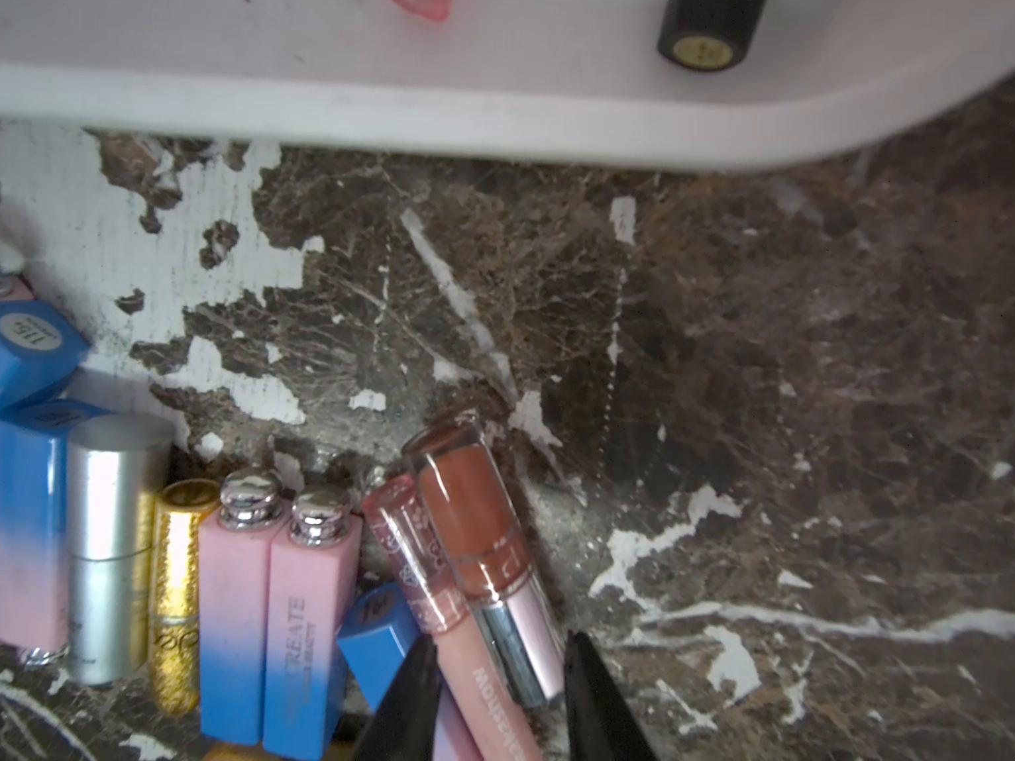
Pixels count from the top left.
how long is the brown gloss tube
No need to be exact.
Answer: 79 millimeters
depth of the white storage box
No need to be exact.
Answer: 51 millimeters
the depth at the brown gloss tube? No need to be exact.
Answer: 117 millimeters
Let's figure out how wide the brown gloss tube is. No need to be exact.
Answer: 20 millimeters
